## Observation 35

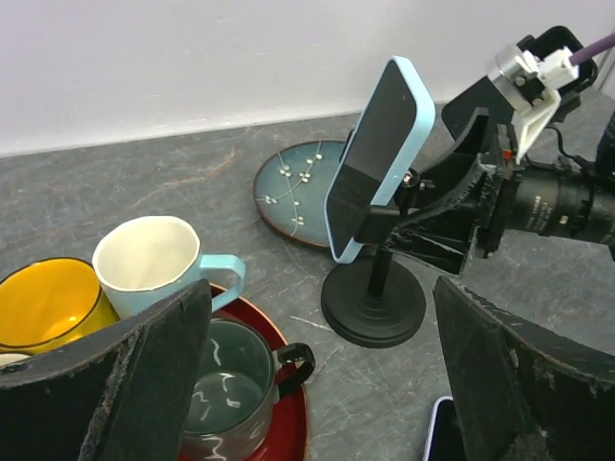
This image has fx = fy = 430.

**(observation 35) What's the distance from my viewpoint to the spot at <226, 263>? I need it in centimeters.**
35.5 centimetres

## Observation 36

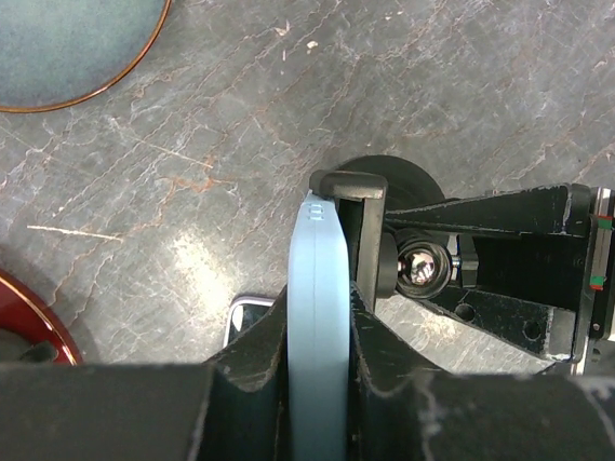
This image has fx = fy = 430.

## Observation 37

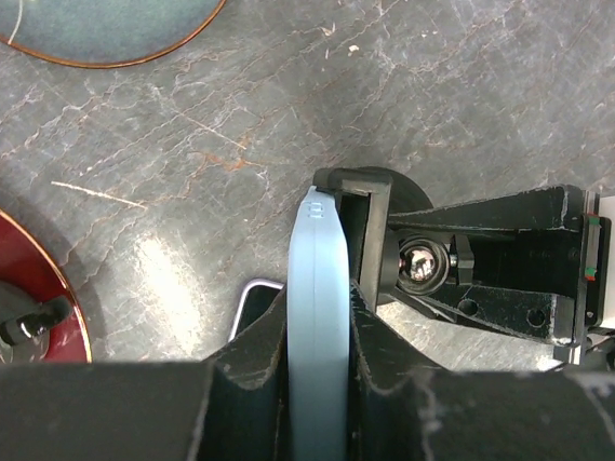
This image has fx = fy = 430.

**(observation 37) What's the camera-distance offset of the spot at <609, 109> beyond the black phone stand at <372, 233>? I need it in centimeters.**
23.6 centimetres

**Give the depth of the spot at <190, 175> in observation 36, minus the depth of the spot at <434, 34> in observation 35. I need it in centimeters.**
-38.0 centimetres

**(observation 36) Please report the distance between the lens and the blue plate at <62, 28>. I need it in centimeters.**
30.3 centimetres

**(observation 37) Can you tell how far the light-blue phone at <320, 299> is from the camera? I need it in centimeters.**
8.8 centimetres

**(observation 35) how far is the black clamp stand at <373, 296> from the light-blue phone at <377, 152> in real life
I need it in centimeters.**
19.1 centimetres

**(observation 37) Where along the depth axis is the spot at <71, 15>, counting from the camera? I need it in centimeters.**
30.3 centimetres

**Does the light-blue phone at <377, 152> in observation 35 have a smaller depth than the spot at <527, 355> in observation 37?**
Yes

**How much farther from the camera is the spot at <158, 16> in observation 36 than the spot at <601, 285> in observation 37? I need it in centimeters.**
11.5 centimetres

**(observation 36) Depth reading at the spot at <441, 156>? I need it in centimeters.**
34.9 centimetres

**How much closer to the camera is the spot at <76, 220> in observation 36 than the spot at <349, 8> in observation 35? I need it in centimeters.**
31.2 centimetres

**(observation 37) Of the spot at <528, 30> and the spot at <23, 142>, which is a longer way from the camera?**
The spot at <528, 30>

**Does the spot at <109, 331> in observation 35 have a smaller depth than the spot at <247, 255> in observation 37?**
Yes

